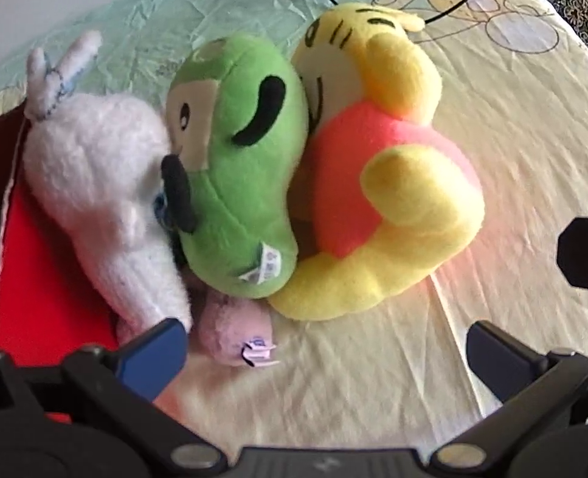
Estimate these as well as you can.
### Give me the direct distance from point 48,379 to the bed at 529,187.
275 millimeters

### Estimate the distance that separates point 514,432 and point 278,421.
187 millimeters

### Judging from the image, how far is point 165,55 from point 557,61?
377 millimeters

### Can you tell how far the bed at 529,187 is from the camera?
260 millimeters

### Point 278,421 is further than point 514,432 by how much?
168 millimeters

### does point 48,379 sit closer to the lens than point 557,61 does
Yes

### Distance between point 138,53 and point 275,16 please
158 millimeters

